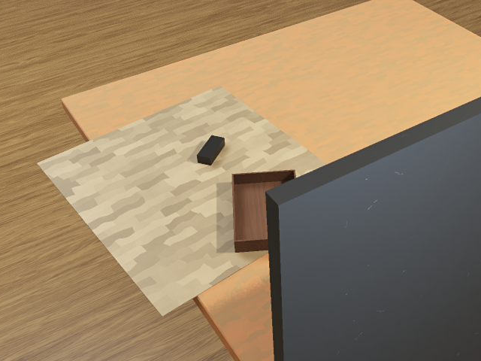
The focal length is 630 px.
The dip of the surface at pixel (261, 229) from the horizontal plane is 0 deg.
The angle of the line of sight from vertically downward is 49 deg.
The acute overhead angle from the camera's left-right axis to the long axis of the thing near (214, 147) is 67 deg.
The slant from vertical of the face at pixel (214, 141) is 90 deg.
